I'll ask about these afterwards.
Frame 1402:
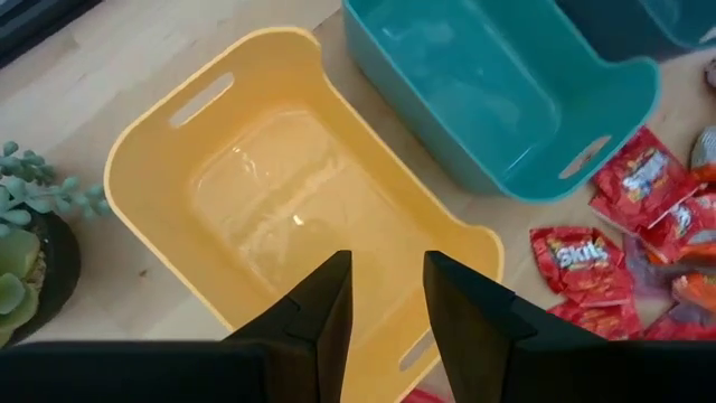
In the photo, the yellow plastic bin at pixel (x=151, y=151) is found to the left of the gripper.
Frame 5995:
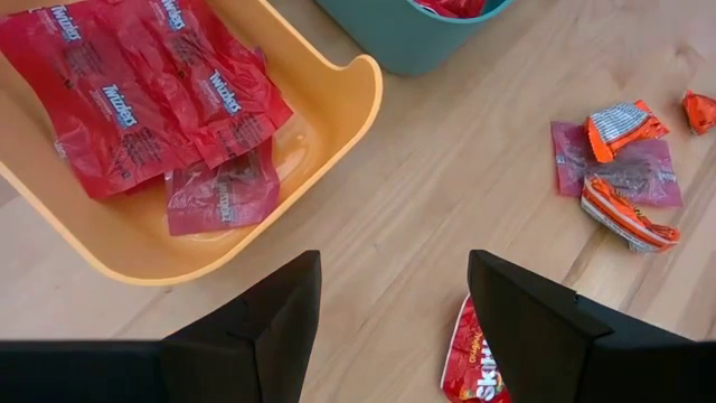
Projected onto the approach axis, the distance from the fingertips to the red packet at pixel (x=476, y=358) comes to 7.5 cm.
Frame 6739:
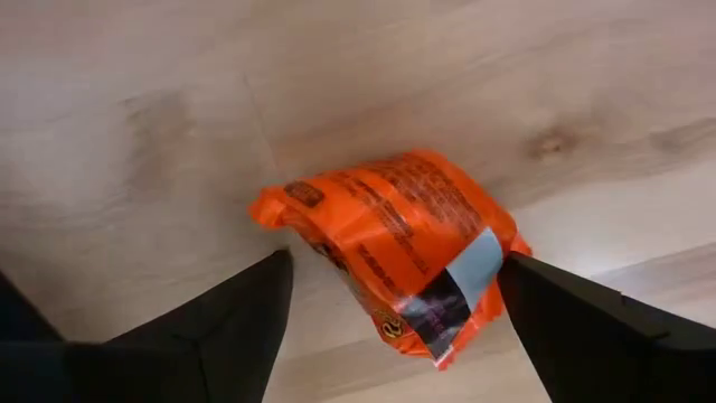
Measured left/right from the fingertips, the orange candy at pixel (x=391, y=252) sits 0.3 cm to the left.
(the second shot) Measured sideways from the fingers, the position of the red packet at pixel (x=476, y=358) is 5.8 cm to the right.
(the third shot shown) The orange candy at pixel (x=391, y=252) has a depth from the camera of 8.1 cm.
